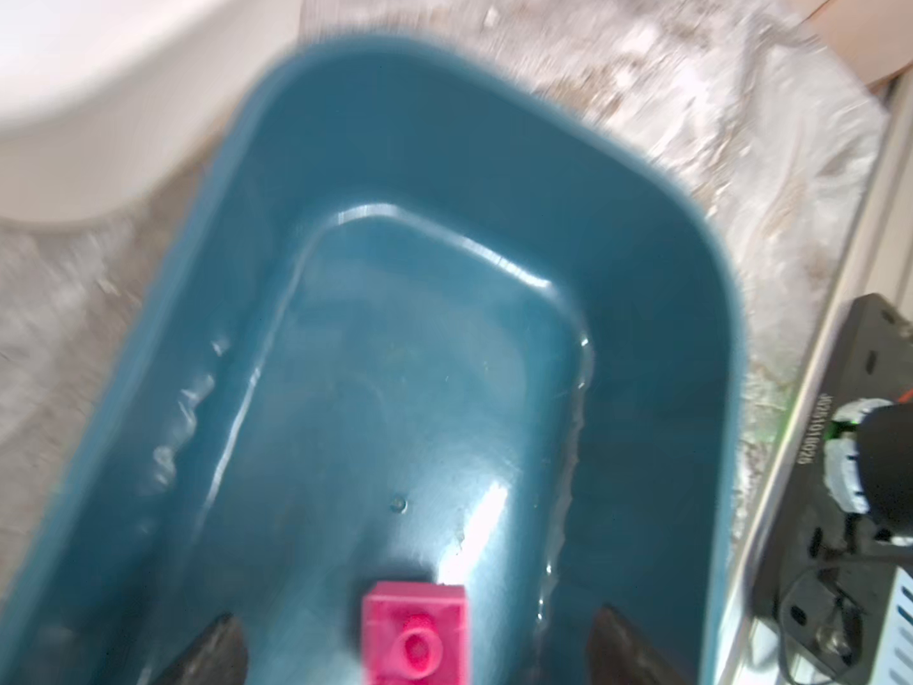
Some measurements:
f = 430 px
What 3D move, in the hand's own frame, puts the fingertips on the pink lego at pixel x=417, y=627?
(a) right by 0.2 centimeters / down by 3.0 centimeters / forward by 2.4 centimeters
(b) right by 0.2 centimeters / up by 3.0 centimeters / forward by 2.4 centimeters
(a)
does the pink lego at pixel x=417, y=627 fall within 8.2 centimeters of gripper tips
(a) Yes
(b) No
(a)
